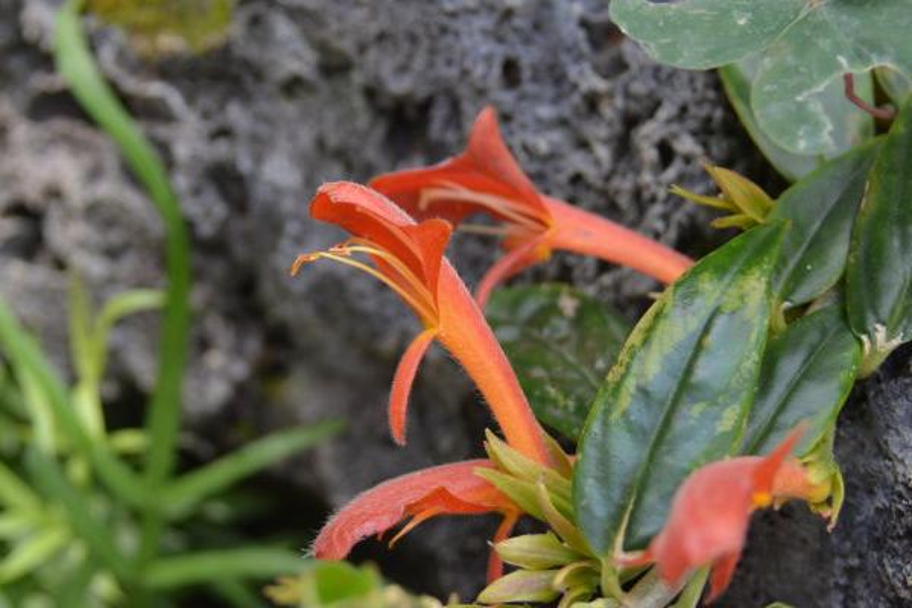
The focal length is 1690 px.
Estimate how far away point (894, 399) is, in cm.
28.6
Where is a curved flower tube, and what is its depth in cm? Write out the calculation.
Location: (519, 210)
Edges: (385, 174), (680, 274)
Apparent size = sqrt((680 - 385)^2 + (274 - 174)^2) = 311 px
Actual size ≈ 5.8 cm
Distance = focal length * actual size / apparent size = 1690 * 5.8 / 311 = 31.5 cm
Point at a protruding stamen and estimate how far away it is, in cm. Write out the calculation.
Location: (389, 281)
Edges: (301, 254), (432, 301)
Apparent size = sqrt((432 - 301)^2 + (301 - 254)^2) = 139 px
Actual size ≈ 2.3 cm
Distance = focal length * actual size / apparent size = 1690 * 2.3 / 139 = 28.0 cm
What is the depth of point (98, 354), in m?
0.503
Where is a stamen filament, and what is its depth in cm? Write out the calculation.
Location: (371, 272)
Edges: (301, 254), (435, 313)
Apparent size = sqrt((435 - 301)^2 + (313 - 254)^2) = 146 px
Actual size ≈ 2.5 cm
Distance = focal length * actual size / apparent size = 1690 * 2.5 / 146 = 28.9 cm
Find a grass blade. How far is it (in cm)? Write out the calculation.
Location: (242, 465)
Edges: (163, 502), (336, 421)
Apparent size = sqrt((336 - 163)^2 + (502 - 421)^2) = 191 px
Actual size ≈ 5.4 cm
Distance = focal length * actual size / apparent size = 1690 * 5.4 / 191 = 47.8 cm
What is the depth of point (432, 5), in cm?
39.5
